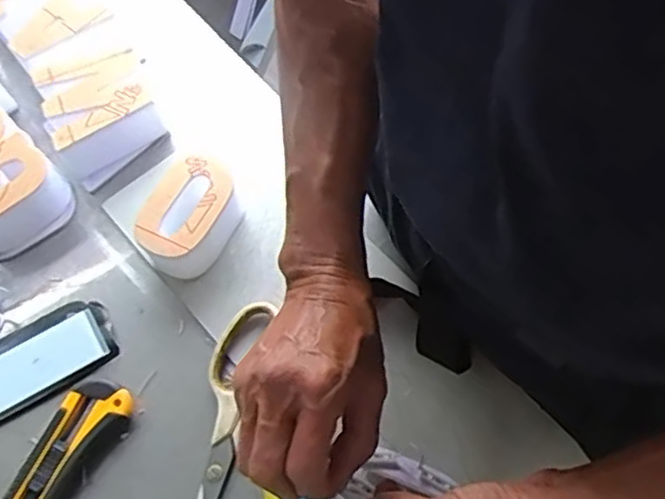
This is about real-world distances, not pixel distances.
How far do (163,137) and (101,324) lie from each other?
16.9cm

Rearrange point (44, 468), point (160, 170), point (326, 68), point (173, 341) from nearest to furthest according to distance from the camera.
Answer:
point (326, 68)
point (44, 468)
point (173, 341)
point (160, 170)

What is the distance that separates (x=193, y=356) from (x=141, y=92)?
0.216 m

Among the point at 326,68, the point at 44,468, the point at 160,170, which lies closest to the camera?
the point at 326,68

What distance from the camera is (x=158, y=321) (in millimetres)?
505

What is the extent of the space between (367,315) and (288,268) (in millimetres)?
59

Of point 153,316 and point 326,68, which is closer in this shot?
point 326,68

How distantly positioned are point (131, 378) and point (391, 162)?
26.3 cm

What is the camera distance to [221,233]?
1.726 ft

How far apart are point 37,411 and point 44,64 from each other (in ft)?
0.916

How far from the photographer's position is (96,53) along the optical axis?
0.595 m

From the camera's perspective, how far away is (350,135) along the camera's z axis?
0.392m

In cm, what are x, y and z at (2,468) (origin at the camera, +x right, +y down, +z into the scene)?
(-22.5, 15.0, 47.2)

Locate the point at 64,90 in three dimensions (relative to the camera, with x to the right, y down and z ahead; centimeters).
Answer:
(-21.2, -12.7, 55.0)

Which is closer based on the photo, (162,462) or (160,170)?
(162,462)

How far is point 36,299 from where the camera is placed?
52.0cm

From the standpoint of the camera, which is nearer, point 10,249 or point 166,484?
point 166,484

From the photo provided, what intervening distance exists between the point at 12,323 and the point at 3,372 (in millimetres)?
38

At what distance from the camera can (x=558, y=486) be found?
1.051ft

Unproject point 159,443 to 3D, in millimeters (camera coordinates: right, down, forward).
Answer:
(-121, 137, 474)

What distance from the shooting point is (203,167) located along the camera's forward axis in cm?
51.1

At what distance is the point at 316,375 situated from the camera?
13.44 inches

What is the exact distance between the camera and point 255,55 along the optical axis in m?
1.548
